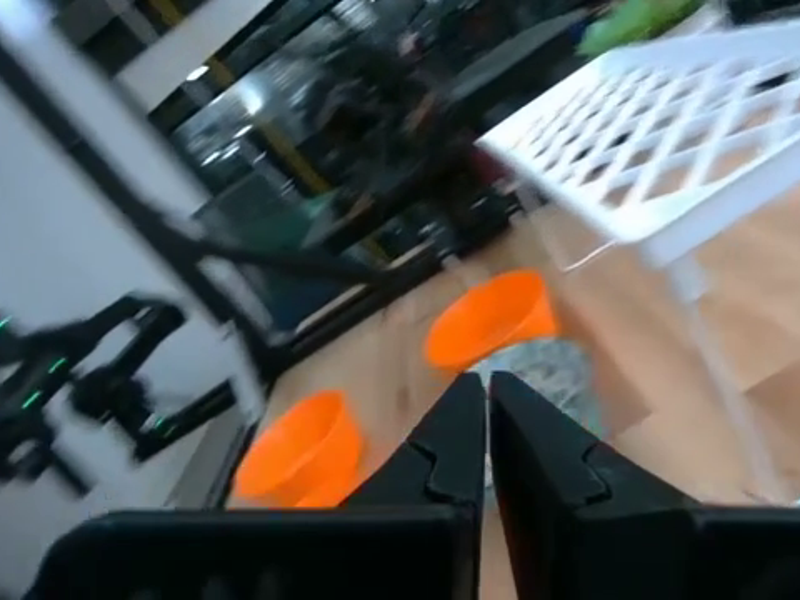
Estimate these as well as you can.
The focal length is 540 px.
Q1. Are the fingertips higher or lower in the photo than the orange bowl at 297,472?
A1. higher

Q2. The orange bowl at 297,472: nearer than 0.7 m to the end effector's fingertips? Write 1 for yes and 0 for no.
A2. 1

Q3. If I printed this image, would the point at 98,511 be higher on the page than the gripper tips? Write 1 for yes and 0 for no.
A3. 0

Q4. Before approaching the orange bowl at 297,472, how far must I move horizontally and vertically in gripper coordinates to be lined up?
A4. 0.121 m to the left; 0.219 m down

